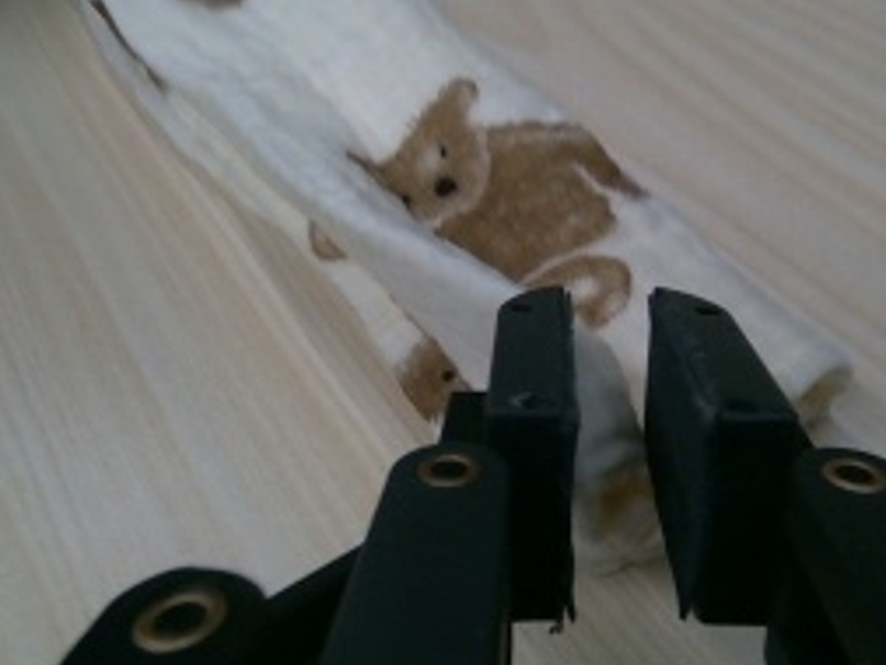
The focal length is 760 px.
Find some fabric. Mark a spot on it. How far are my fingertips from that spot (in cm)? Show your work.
Where the fingertips would meet: pixel (591, 338), depth ≈ 11.2 cm
Fabric: pixel (355, 120), depth ≈ 18.0 cm
Ahead = object depth - fingertip depth = 18.0 - 11.2 = 6.8 cm
Right of the fingertips ≈ -5.0 cm
Down from the fingertips ≈ -4.8 cm
Total distance = sqrt(ahead^2 + right^2 + down^2) = sqrt(6.8^2 + (-5.0)^2 + (-4.8)^2) = 9.7 cm
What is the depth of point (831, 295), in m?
0.159
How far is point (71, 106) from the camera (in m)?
0.223
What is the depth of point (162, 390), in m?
0.164
